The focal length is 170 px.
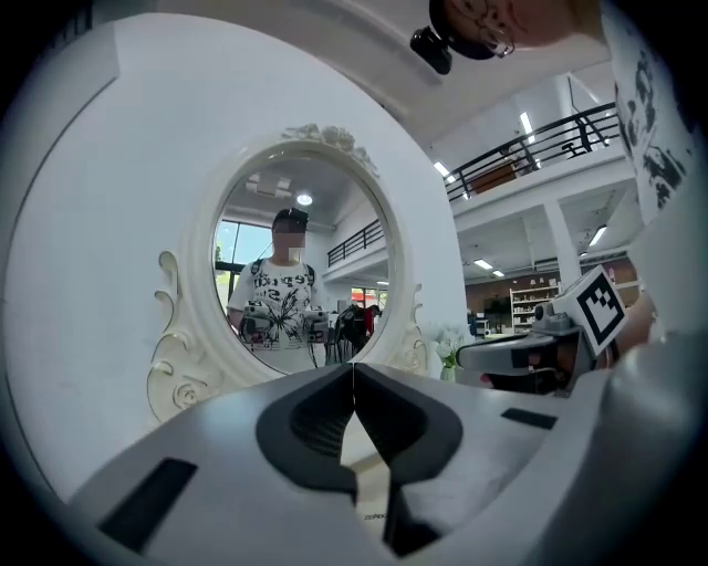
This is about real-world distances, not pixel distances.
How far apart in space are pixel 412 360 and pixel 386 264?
28.8 centimetres

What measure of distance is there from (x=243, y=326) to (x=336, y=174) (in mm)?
452

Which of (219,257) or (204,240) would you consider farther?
(219,257)

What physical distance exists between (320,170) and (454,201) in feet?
11.023

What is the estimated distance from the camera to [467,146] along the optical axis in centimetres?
310.0

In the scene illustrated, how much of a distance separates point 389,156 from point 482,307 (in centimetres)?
679.2

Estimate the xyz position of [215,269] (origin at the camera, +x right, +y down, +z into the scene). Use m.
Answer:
(-0.245, -0.024, 0.247)

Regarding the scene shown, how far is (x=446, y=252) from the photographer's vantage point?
2.454 feet

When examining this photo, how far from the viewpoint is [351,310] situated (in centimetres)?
40.8

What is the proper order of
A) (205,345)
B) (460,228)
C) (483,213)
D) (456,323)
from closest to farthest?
(205,345), (456,323), (483,213), (460,228)

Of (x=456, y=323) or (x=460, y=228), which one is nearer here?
(x=456, y=323)

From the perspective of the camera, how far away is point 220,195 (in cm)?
22.9

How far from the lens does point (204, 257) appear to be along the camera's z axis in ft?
0.711

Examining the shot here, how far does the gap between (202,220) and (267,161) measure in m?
0.206

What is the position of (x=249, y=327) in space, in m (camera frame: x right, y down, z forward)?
(-0.188, 0.082, 0.269)

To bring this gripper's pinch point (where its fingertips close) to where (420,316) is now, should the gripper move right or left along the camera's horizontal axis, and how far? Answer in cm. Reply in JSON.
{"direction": "right", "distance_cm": 20.3}

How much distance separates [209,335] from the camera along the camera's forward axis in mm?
204

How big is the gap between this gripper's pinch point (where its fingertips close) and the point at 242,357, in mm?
232

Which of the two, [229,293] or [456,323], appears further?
[456,323]

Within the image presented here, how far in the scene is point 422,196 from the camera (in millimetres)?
683

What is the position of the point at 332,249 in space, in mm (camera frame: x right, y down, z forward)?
(-52, -83, 409)

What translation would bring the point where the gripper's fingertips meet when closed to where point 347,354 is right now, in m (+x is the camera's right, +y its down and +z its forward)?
(-0.021, 0.117, 0.266)

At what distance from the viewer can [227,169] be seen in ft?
0.771

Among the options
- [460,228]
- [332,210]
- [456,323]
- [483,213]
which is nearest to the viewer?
[332,210]

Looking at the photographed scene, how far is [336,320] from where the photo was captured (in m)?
0.382

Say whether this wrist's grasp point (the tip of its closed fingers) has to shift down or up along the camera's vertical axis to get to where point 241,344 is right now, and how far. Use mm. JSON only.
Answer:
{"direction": "down", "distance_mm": 53}

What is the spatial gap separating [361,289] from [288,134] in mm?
435
